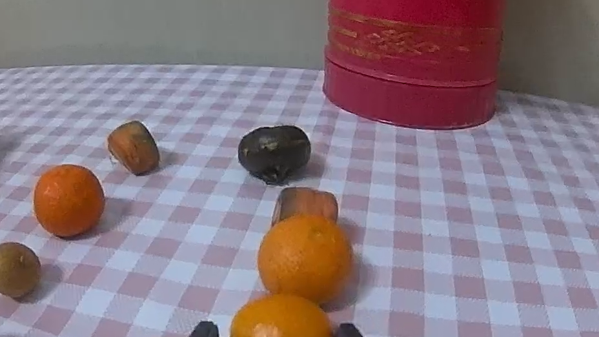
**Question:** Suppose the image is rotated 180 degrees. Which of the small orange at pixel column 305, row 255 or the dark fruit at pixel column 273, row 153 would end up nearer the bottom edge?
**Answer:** The dark fruit.

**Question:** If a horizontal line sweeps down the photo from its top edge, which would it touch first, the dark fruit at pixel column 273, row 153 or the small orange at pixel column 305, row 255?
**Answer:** The dark fruit.

